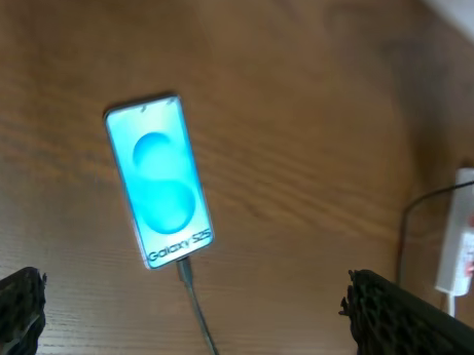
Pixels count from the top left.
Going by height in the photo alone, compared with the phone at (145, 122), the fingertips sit lower.
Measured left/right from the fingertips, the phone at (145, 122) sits 42 mm left.
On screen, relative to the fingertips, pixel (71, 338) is lower.
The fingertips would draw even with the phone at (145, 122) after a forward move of 205 mm.
